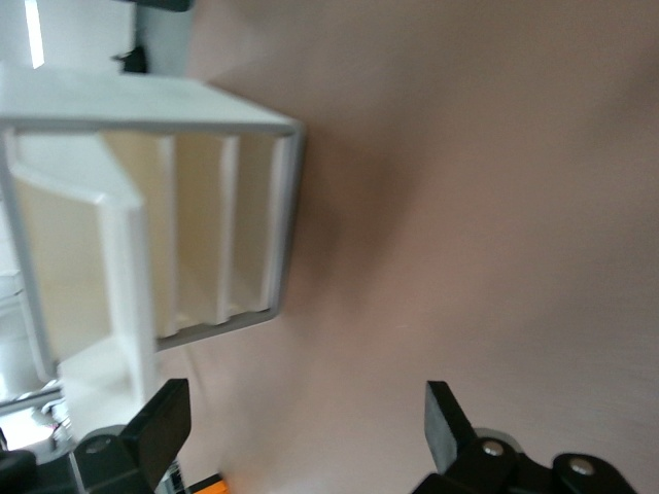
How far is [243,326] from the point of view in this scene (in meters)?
0.554

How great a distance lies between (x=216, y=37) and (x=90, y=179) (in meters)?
0.476

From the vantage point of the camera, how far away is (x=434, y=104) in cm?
31.9

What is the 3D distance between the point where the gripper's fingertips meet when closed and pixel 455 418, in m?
0.065

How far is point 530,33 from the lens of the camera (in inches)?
9.88

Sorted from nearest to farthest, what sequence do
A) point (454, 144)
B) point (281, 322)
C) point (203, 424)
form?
point (454, 144) < point (281, 322) < point (203, 424)

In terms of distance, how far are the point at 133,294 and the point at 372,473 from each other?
12.95 inches

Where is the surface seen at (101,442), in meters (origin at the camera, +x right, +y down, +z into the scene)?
(-0.061, 0.050, 0.103)

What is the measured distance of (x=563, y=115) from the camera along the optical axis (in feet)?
0.793

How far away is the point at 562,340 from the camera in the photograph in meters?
0.259

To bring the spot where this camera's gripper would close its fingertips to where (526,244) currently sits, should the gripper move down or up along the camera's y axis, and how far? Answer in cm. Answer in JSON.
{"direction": "up", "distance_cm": 6.7}

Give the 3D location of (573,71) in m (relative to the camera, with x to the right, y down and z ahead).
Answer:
(0.143, -0.107, 0.235)

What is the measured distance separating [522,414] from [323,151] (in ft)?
1.040

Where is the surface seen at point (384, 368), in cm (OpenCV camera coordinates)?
(5.3, 12.1, 40.9)

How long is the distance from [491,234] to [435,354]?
122 millimetres

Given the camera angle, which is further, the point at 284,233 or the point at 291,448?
the point at 291,448

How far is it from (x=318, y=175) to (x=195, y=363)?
0.749 metres

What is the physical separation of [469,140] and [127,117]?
294 millimetres

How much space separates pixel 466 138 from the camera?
0.978ft

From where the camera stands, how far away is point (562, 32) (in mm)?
237

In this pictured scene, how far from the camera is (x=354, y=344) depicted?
445 millimetres

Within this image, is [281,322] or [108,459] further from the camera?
[281,322]

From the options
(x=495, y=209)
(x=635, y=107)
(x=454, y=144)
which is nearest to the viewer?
(x=635, y=107)

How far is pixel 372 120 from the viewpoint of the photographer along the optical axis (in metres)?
0.379

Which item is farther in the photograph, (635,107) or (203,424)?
(203,424)

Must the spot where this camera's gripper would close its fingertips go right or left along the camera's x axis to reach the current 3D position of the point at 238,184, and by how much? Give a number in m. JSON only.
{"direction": "left", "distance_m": 0.099}

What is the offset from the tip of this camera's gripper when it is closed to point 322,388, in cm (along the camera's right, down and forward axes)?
(-0.3, 11.5, 35.0)
